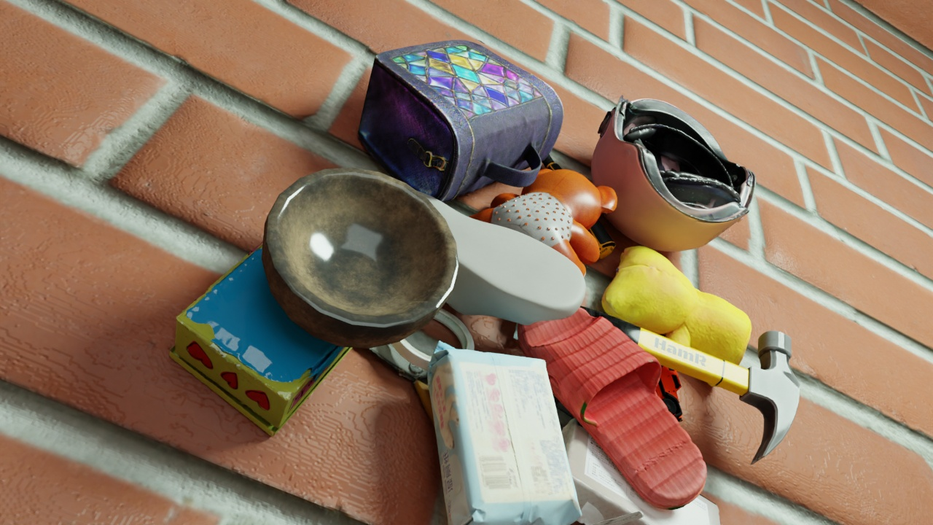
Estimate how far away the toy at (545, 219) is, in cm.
82.5
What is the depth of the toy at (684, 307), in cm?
84.9
